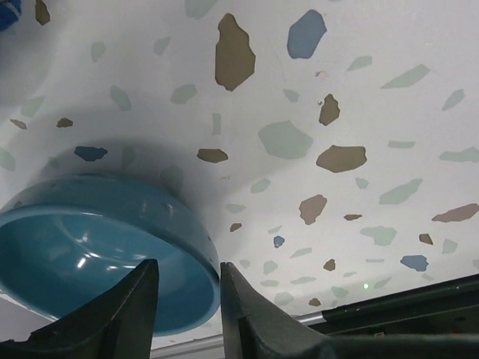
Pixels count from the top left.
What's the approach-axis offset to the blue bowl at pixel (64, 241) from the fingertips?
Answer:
3.5 cm
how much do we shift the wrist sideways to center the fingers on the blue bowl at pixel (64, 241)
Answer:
left: 7.4 cm
